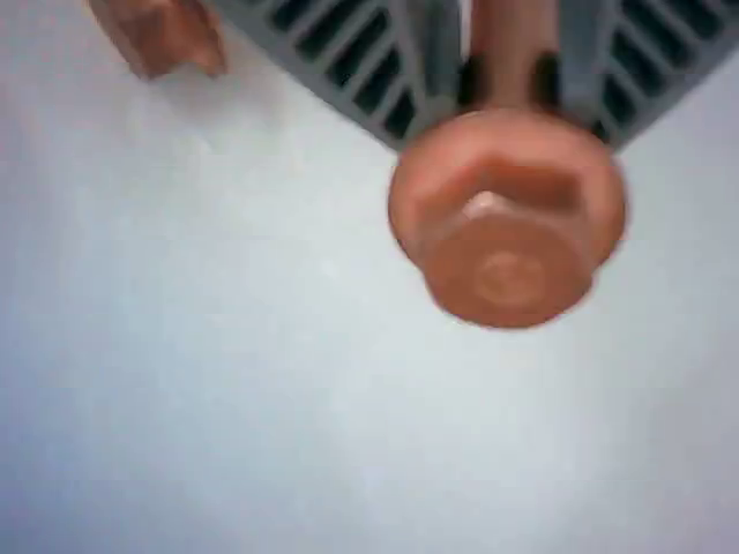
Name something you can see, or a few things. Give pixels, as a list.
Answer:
- white sheet (289, 405)
- copper bolt (508, 225)

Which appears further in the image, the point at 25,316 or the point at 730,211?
the point at 25,316

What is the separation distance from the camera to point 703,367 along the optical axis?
152 millimetres

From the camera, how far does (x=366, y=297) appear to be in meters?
0.171

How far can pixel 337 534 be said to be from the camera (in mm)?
193

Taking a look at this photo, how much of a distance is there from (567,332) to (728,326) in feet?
0.141

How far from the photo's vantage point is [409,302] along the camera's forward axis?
168mm

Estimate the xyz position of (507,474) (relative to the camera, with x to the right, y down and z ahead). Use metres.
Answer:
(0.046, 0.065, 0.173)

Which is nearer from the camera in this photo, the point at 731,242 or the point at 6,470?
the point at 731,242

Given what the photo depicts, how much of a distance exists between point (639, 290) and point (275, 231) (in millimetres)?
114

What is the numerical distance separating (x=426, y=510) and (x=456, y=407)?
4.1 cm

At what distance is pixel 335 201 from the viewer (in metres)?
0.168

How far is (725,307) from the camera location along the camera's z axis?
14.7cm

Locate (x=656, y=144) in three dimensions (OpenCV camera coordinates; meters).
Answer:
(0.077, -0.036, 0.141)

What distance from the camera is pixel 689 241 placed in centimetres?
14.5

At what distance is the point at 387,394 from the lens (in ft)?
0.581

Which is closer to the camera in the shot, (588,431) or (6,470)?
(588,431)

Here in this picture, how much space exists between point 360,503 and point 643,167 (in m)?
0.143
